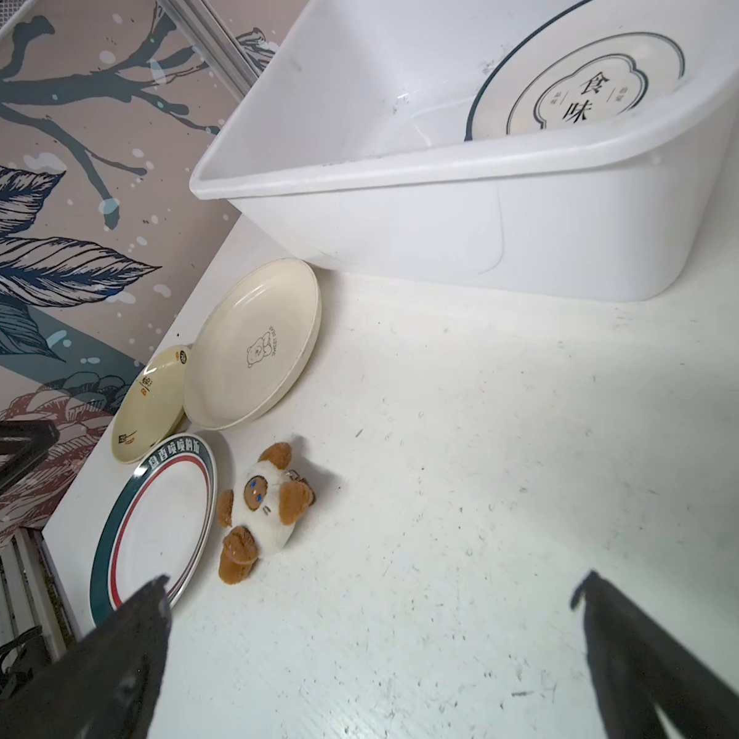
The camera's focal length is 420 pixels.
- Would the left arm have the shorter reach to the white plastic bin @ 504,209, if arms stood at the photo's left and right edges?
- no
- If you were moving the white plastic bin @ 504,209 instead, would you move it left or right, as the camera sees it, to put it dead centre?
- left
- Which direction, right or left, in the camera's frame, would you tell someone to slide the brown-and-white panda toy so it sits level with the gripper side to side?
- right
